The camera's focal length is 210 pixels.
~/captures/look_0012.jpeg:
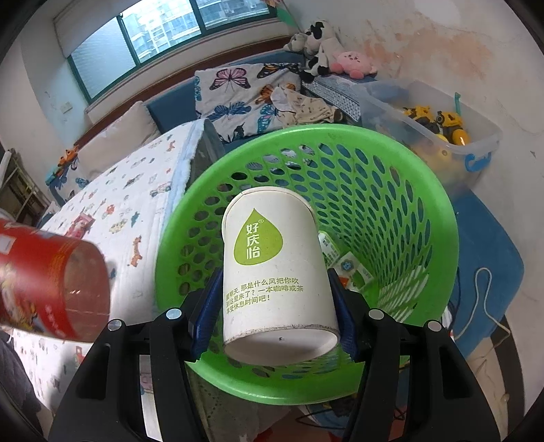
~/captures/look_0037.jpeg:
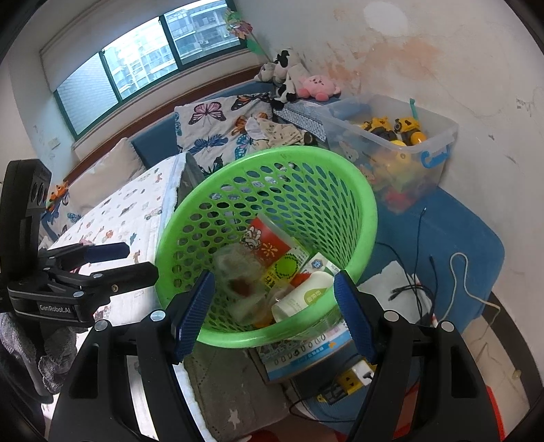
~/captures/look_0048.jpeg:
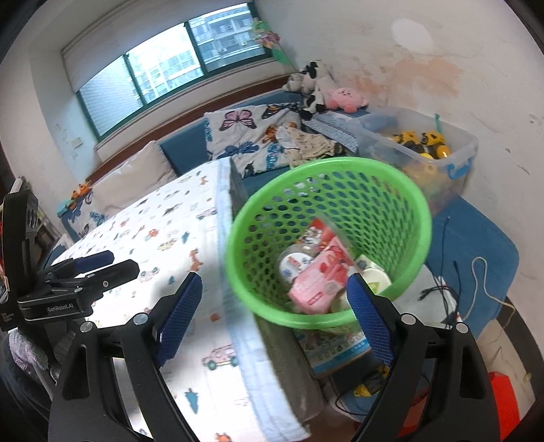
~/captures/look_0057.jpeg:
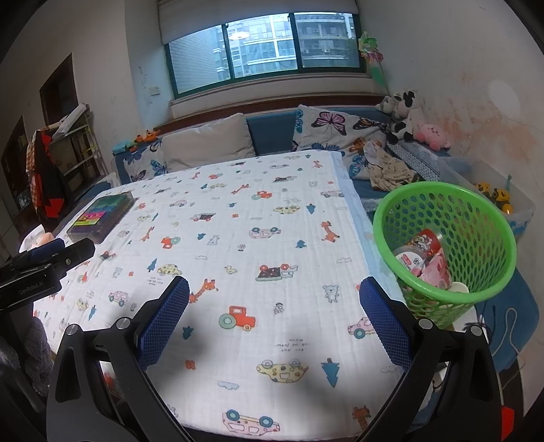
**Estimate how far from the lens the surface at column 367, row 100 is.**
1363 mm

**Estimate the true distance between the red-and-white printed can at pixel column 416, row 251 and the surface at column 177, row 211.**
516 mm

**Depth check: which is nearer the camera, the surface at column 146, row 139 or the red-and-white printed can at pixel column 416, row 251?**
the red-and-white printed can at pixel column 416, row 251

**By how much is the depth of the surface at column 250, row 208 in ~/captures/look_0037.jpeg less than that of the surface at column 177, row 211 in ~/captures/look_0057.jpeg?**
100 mm

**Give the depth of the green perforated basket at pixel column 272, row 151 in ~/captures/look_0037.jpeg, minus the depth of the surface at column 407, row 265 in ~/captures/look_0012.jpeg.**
122 mm

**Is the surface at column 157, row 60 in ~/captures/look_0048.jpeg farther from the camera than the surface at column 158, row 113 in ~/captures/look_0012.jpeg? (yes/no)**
yes

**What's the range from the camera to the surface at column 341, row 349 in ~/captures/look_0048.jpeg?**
358 mm

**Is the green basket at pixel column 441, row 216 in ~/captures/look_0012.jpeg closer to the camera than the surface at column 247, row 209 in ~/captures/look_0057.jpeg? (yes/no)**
yes

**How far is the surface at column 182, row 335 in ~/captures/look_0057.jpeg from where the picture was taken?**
216 mm

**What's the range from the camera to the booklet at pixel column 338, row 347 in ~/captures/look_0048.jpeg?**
364 mm

